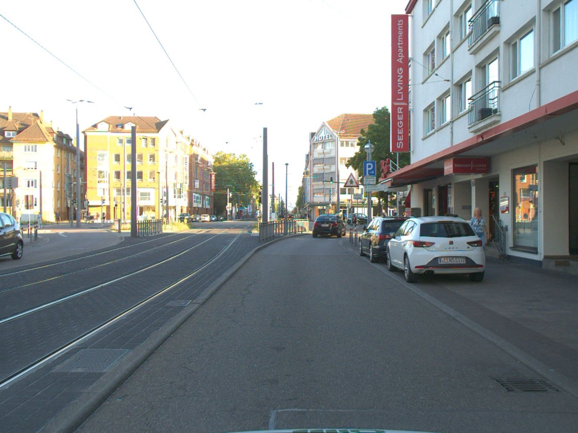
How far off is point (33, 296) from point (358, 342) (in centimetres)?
631

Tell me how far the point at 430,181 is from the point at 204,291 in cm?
2028

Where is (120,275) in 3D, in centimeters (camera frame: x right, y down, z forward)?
(-404, 135, 1411)

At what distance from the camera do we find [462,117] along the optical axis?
23.4 metres

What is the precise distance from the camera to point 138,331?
7194 mm

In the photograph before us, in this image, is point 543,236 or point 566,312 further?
point 543,236

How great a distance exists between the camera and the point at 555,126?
527 inches

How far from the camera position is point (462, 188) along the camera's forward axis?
24604 mm

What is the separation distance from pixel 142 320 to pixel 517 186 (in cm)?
1379

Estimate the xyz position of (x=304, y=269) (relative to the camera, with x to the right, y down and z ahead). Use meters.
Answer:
(0.44, 1.41, 16.29)

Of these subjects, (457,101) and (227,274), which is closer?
(227,274)

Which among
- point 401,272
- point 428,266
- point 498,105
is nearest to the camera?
point 428,266

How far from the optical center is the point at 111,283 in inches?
490

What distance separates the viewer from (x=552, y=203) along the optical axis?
618 inches

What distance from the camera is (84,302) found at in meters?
9.67

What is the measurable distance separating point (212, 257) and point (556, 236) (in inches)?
421

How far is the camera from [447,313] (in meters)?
9.16

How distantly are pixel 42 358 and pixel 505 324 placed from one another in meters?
5.87

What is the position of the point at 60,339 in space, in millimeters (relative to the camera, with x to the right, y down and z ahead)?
(-2677, 1373, 6932)

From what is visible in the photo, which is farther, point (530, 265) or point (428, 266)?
point (530, 265)

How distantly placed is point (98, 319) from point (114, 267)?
7.96 meters

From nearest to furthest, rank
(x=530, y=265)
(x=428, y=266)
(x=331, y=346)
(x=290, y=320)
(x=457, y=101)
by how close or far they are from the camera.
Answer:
(x=331, y=346)
(x=290, y=320)
(x=428, y=266)
(x=530, y=265)
(x=457, y=101)

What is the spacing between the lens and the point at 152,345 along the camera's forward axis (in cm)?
651
